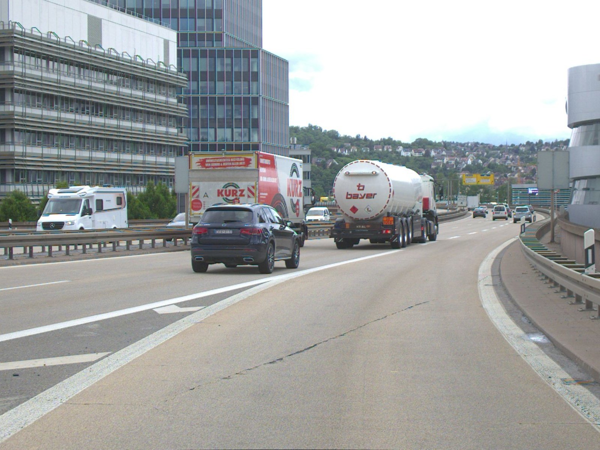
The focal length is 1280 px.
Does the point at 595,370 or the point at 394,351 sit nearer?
the point at 595,370

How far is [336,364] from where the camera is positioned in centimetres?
1306

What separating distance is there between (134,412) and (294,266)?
2224 centimetres

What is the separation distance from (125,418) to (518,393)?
361 centimetres

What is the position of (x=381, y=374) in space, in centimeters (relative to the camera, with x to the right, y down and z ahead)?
(77, 142, 1227)

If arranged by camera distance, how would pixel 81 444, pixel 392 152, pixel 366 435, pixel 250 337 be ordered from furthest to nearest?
pixel 392 152
pixel 250 337
pixel 366 435
pixel 81 444

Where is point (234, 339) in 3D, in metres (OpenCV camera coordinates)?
(-0.77, 1.35, 15.21)

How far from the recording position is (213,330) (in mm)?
16244

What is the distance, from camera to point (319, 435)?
8.95 metres

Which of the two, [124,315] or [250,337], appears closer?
[250,337]

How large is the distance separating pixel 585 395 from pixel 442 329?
583cm

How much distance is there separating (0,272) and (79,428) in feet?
63.9

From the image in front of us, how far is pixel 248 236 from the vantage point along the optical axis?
28320 millimetres

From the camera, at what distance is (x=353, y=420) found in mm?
9604

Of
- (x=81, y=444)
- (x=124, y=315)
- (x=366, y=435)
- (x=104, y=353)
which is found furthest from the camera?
(x=124, y=315)

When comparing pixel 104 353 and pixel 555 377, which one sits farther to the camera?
pixel 104 353

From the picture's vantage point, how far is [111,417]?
31.0ft

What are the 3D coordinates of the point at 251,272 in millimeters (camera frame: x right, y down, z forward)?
(-1125, 1073, 29585)

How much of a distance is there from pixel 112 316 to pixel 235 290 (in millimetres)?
5817

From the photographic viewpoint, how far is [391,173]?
47569 millimetres

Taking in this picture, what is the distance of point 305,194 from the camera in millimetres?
50238

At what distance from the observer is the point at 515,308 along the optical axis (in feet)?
67.5

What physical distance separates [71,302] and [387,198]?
2851 centimetres
